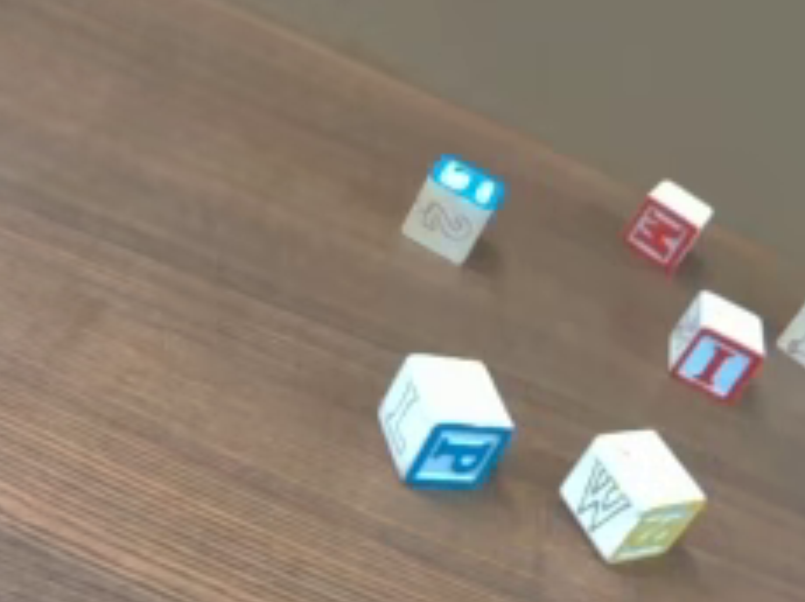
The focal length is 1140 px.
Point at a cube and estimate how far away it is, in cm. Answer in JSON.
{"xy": [631, 488], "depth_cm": 36.6}
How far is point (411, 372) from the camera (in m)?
0.37
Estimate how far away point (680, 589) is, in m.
0.38
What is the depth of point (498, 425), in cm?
36.4
